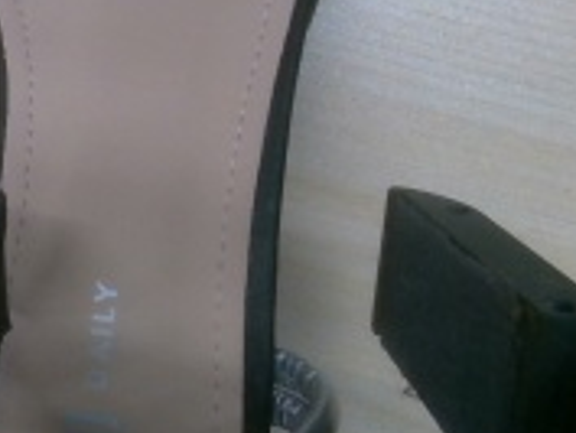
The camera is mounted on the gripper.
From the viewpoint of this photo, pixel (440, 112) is 15.6 centimetres away.
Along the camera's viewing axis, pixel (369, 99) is 15.3 centimetres out.
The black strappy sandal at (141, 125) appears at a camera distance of 12.1 centimetres.
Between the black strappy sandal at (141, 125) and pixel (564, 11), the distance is 9.0 centimetres.
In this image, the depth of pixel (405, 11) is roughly 15.1 centimetres.
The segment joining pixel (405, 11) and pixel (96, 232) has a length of 7.9 centimetres.
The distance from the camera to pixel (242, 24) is 12.4 centimetres.
